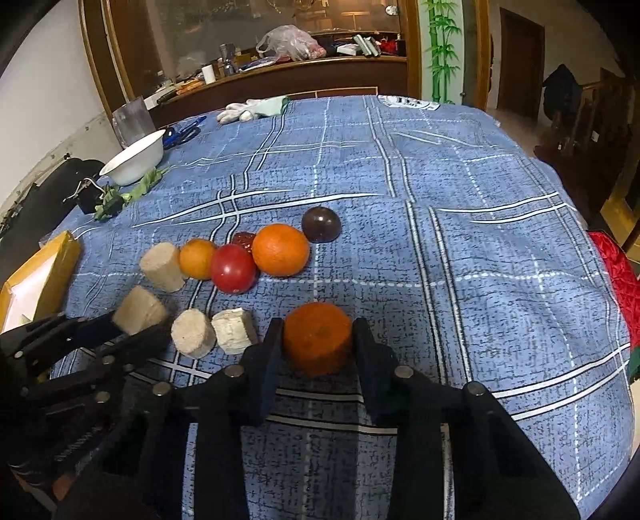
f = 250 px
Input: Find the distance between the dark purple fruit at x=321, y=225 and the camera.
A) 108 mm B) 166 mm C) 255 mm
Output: B
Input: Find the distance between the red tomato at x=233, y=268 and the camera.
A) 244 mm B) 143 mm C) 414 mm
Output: B
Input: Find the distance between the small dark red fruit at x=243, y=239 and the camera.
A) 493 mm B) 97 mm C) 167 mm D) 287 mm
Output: C
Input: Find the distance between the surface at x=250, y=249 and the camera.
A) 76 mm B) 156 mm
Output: B
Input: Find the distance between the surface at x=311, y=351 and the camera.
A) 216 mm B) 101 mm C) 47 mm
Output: B
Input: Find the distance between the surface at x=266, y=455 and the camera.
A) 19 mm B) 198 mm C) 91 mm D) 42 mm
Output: C
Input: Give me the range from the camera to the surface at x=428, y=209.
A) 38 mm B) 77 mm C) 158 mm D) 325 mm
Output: C
